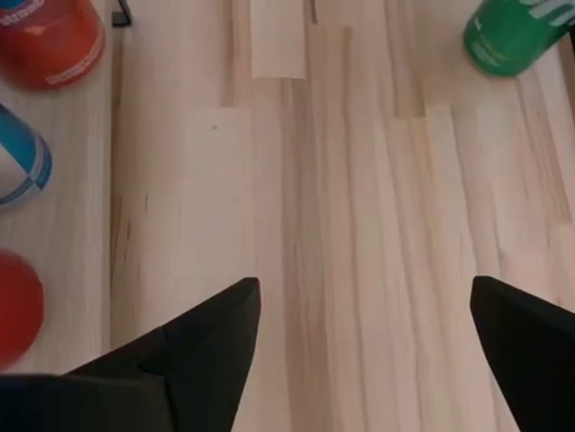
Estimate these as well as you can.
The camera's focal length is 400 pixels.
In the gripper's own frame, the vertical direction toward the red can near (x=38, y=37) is up.
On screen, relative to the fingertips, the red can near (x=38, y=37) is higher.
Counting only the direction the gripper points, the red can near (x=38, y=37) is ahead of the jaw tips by 11.2 centimetres.
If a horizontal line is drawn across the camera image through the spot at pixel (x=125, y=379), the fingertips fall above it.
